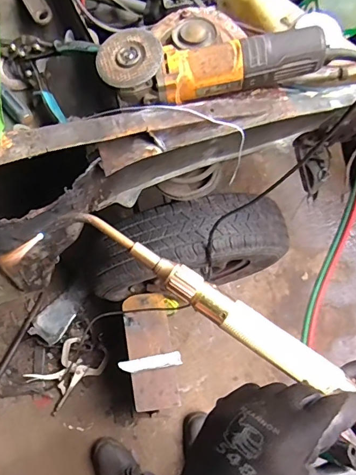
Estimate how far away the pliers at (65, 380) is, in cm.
137.6
